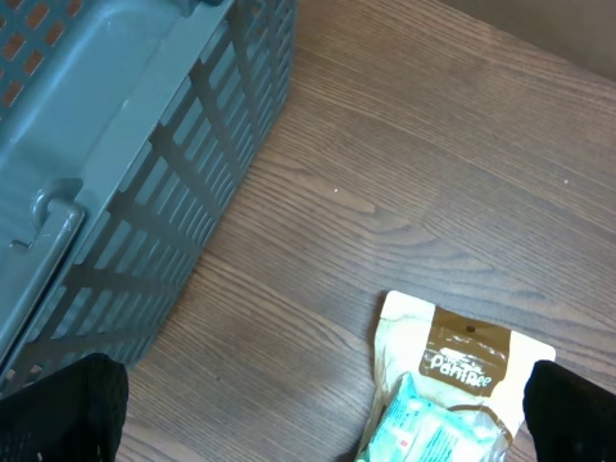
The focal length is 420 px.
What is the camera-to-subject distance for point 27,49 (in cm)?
40.5

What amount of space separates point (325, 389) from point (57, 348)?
24.0 centimetres

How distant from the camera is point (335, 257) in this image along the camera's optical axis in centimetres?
41.2

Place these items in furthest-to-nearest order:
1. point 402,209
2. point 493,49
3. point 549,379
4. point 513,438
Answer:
point 493,49 → point 402,209 → point 513,438 → point 549,379

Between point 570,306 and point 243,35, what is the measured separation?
38.1 centimetres

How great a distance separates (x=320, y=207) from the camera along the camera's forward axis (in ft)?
1.387

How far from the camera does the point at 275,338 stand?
15.63 inches

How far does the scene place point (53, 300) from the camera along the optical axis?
193 mm

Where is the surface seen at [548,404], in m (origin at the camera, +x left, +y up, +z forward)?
(-0.050, -0.036, 0.084)

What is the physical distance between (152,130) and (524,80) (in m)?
0.419

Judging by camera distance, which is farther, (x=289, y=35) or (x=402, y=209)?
(x=402, y=209)

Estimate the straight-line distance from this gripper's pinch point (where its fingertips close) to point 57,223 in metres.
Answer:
0.135

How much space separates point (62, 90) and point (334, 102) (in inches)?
11.18

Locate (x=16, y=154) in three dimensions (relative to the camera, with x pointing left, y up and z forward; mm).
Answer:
(292, 77, 424)

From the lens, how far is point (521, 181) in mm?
423

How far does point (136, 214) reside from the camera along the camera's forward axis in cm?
22.8

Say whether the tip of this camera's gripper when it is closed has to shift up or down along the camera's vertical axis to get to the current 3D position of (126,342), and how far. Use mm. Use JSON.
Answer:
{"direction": "down", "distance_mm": 51}

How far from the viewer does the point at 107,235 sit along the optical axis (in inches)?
8.30

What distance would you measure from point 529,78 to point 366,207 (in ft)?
0.770

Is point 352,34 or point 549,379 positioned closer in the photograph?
point 549,379

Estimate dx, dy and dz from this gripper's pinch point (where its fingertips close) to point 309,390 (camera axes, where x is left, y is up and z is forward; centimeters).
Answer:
(0.0, -11.4, 29.1)

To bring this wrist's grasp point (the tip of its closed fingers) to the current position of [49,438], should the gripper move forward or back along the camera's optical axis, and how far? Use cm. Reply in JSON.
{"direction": "back", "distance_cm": 1.9}

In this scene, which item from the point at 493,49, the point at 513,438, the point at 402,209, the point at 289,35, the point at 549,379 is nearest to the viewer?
the point at 549,379

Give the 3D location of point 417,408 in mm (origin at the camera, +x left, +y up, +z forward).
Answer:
(-89, -143, 331)

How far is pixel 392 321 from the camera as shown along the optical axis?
0.378 m

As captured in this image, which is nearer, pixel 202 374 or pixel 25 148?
pixel 202 374

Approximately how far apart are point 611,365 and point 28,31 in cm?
63.6
